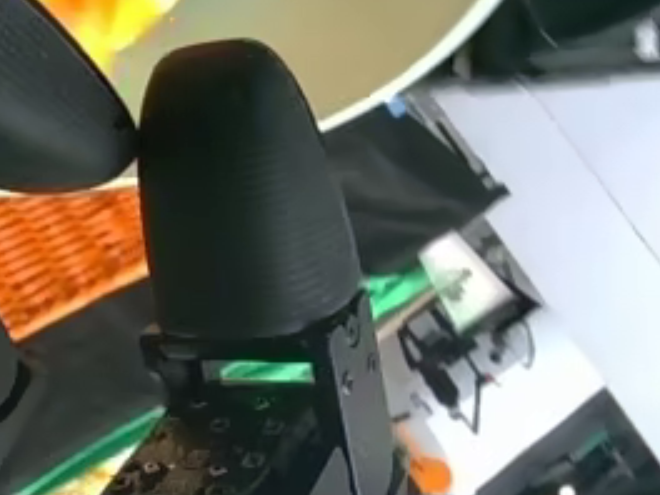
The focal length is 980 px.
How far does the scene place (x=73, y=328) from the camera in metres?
0.94

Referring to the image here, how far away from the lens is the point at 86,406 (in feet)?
3.03

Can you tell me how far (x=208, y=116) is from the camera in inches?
4.27

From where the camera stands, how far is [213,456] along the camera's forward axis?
0.365ft

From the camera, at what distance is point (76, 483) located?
0.94 metres

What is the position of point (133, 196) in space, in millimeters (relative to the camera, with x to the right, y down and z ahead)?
(-97, -25, 476)

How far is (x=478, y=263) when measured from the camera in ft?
4.11

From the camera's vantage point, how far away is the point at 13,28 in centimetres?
8.6

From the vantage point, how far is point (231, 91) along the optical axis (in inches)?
4.28

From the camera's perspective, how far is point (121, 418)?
3.092ft
